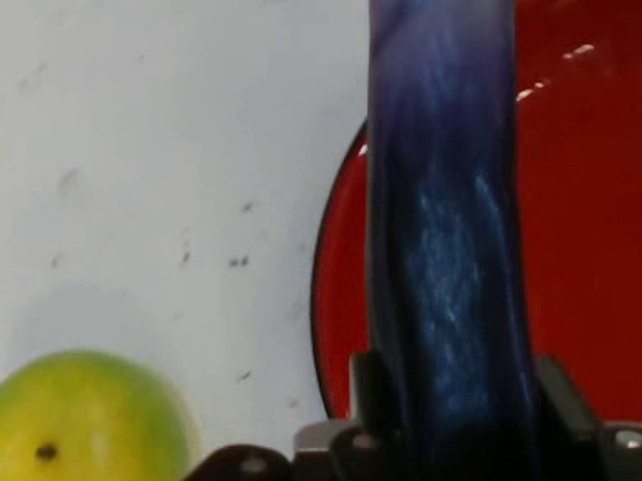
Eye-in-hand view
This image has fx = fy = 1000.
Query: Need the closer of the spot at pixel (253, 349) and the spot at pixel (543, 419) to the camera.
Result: In the comparison between the spot at pixel (253, 349) and the spot at pixel (543, 419), the closer to the camera is the spot at pixel (543, 419).
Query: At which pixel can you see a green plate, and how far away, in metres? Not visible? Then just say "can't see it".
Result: can't see it
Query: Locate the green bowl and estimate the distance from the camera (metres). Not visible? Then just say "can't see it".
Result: can't see it
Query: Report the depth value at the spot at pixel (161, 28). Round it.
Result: The picture puts the spot at pixel (161, 28) at a depth of 0.46 m.
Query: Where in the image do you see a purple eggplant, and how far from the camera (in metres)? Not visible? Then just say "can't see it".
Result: (445, 189), 0.15 m
